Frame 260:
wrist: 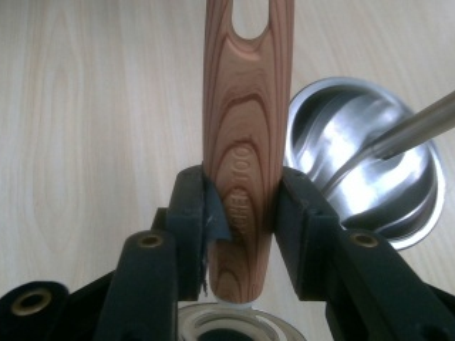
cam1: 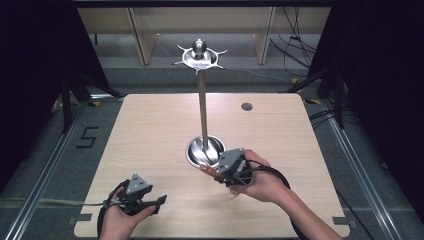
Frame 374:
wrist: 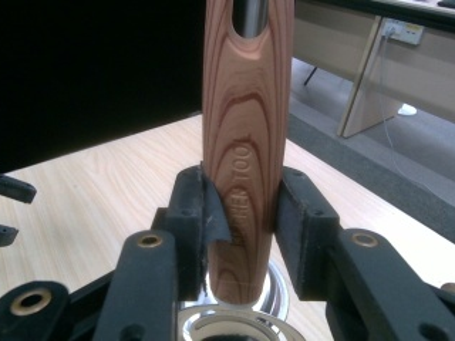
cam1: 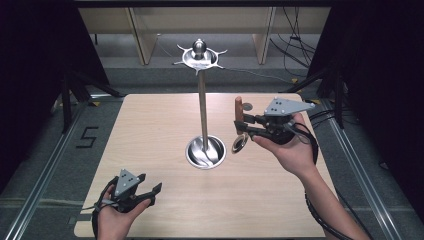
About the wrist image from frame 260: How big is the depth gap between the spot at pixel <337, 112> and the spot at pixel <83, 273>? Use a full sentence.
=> The depth of the spot at pixel <337, 112> exceeds that of the spot at pixel <83, 273> by 7.7 centimeters.
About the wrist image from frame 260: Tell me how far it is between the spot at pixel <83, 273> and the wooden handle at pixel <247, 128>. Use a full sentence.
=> The real-world distance between the spot at pixel <83, 273> and the wooden handle at pixel <247, 128> is approximately 15.2 centimeters.
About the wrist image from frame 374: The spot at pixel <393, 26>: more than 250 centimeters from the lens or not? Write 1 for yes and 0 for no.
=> 0
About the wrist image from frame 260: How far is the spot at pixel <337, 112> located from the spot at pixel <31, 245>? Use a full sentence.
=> Measured point to point, the spot at pixel <337, 112> and the spot at pixel <31, 245> are 23.8 centimeters apart.
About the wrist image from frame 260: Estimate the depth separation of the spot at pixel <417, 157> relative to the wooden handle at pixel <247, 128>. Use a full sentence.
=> With the wooden handle at pixel <247, 128> set to zero depth, the spot at pixel <417, 157> sits at 17.7 centimeters.
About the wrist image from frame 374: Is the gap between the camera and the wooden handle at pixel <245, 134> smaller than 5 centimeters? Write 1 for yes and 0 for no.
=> 0
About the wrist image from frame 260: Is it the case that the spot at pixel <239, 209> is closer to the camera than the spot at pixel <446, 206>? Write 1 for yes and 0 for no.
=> 1
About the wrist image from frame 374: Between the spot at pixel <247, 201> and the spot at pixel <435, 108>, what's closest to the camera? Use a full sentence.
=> Looking at the spot at pixel <247, 201> and the spot at pixel <435, 108>, the camera sits closer to the spot at pixel <247, 201>.
